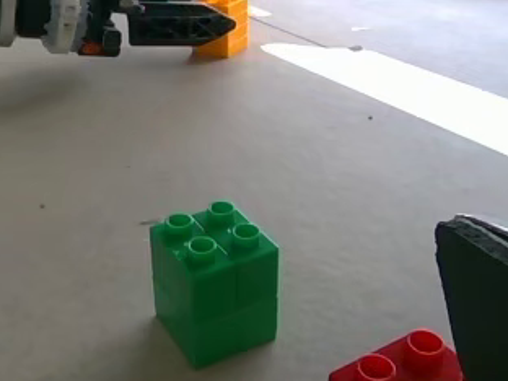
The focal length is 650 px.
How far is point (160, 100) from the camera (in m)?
0.389
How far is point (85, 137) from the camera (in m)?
0.347
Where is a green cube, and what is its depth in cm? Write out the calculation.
Position in the image: (214, 282)
Edges: (197, 212), (238, 352)
Size in pixels = √((238 - 197)² + (352 - 212)²) = 146 px
True size ≈ 4.7 cm
Depth = focal length × true size / size in pixels = 650 × 4.7 / 146 = 20.9 cm
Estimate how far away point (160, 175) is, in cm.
30.7
